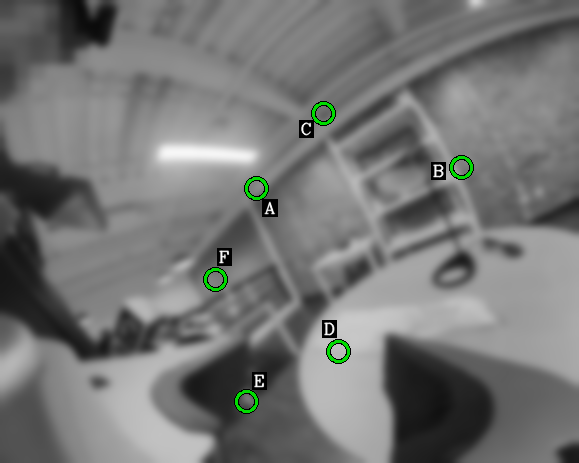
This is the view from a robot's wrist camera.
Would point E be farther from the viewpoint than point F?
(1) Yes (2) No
(2)
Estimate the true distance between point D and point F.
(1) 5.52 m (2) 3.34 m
(1)
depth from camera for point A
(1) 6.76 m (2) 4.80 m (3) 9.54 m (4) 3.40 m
(4)
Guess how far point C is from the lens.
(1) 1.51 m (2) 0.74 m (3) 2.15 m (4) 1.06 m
(3)
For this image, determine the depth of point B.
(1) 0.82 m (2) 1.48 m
(2)
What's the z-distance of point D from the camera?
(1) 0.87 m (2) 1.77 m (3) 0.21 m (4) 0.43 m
(4)
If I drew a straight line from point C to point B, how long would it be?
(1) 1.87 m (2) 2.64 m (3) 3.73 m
(1)
